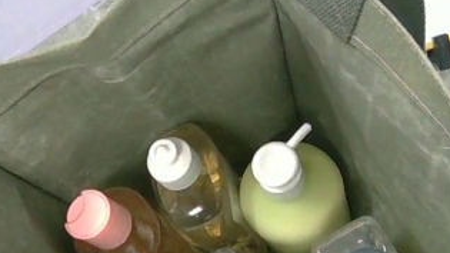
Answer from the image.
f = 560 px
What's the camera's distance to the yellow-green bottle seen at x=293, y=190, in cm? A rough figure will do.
around 37 cm
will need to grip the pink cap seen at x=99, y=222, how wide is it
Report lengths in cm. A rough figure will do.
around 3 cm
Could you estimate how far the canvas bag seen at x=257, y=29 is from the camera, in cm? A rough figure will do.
around 33 cm
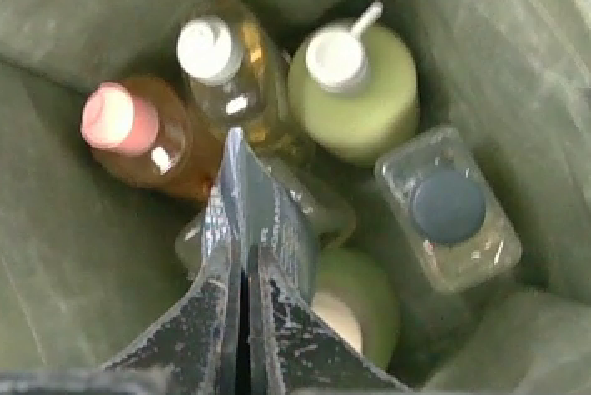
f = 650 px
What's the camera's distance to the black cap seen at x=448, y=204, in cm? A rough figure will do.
around 30 cm
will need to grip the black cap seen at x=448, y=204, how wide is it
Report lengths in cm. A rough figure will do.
around 3 cm
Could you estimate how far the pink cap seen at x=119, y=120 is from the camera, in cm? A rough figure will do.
around 33 cm
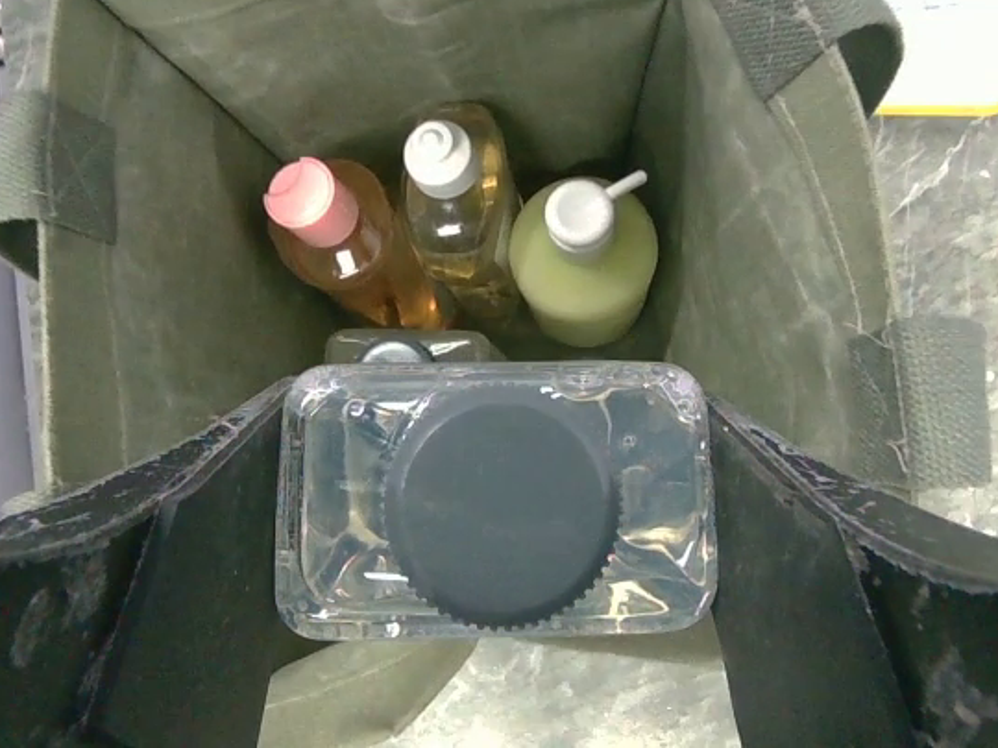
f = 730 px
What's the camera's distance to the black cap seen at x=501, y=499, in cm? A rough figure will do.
around 10 cm
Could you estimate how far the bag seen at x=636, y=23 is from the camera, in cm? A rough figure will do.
around 29 cm
